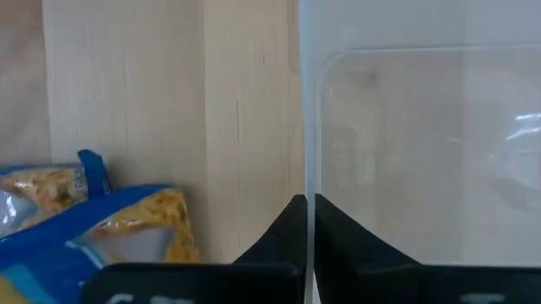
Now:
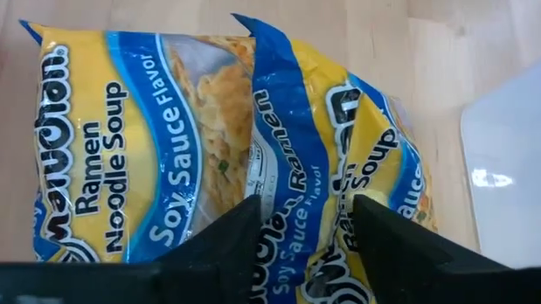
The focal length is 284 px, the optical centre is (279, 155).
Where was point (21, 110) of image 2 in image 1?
out of view
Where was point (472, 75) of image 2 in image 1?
[380, 117]
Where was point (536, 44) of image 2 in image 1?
[515, 45]
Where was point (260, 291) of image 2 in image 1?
out of view
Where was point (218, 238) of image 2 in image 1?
on the gripper
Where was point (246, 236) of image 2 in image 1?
on the gripper
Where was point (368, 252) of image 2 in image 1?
on the gripper
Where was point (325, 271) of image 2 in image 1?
out of view
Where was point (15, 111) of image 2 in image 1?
out of view
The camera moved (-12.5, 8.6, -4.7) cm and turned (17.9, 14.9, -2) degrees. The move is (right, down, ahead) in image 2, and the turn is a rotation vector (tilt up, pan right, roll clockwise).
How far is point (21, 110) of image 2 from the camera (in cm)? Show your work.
Match in image 1: out of view, so can't triangulate
Depth by eye ≈ 13.6 cm
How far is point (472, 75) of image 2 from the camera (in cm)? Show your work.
Match in image 1: (380, 117)
Lens distortion: small
Without the rotation = (380, 117) rotated by (-17.9, -14.9, 2) degrees = (302, 209)
Disparity in x = 302 - 472 = -170 px
Pixels from centre = 302 - 279 = 23 px
Depth = (focal length · move right - pixels from centre · move ahead) / disparity = (284 · (-12.5) - 23 · (-4.7)) / (-170) = (-3550 - (-108.1)) / (-170) = -3441.9 / (-170) = 20.2 cm
